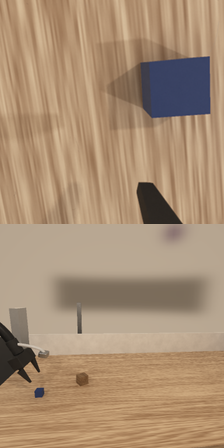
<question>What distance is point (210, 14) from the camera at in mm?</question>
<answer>~170 mm</answer>
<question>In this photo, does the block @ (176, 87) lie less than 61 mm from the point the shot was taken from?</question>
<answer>No</answer>
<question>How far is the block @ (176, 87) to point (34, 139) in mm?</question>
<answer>~106 mm</answer>
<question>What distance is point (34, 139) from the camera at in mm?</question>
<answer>~181 mm</answer>
